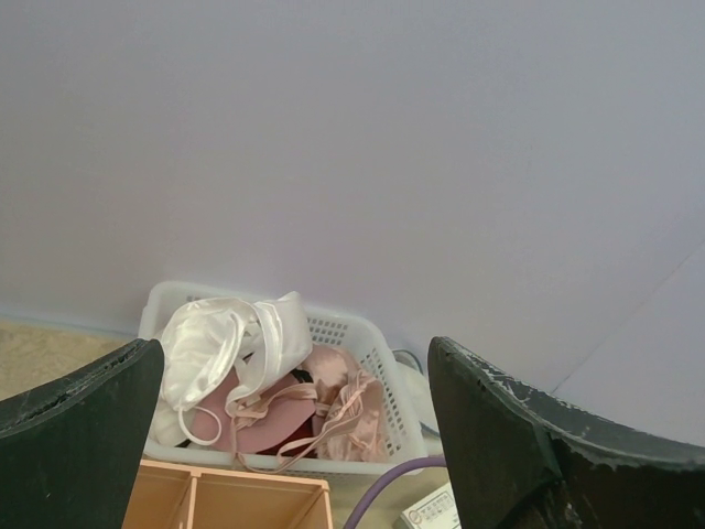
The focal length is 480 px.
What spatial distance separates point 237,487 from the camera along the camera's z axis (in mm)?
273

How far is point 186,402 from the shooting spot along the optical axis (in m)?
0.47

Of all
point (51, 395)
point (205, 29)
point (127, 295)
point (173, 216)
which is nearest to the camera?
point (51, 395)

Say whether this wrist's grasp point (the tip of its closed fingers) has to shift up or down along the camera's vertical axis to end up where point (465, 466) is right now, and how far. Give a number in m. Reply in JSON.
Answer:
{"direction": "down", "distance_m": 0.022}

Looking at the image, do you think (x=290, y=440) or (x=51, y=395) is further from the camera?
(x=290, y=440)

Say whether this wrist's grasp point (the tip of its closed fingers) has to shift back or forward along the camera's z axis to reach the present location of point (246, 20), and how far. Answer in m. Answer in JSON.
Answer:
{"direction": "forward", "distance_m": 0.316}

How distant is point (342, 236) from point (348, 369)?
17.8 cm

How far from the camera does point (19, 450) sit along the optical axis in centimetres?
7.2

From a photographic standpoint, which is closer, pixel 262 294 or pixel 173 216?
pixel 173 216

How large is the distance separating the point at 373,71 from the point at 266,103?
123 millimetres

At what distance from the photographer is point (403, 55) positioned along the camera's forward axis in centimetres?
51.9

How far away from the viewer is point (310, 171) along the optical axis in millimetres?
577

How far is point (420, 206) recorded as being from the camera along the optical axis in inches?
25.48

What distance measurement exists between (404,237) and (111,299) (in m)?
0.41

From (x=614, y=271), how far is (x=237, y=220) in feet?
2.06

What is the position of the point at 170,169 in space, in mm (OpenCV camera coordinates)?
(-212, -111, 536)

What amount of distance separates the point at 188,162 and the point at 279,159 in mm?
105

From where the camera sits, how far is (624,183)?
0.70m

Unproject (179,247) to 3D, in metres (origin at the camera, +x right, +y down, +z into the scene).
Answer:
(-0.226, -0.022, 0.600)

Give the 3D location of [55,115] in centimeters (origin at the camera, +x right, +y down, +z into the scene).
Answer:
(-31.1, -15.6, 47.2)

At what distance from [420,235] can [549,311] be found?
0.32m

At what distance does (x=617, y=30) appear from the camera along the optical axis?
559 millimetres

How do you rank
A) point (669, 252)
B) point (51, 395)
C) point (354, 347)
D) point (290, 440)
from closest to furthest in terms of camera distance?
point (51, 395), point (290, 440), point (354, 347), point (669, 252)

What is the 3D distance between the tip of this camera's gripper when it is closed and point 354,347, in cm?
60.1

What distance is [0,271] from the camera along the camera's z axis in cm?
56.3

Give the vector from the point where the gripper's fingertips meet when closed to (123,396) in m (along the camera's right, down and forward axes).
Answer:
(-0.039, 0.007, -0.034)
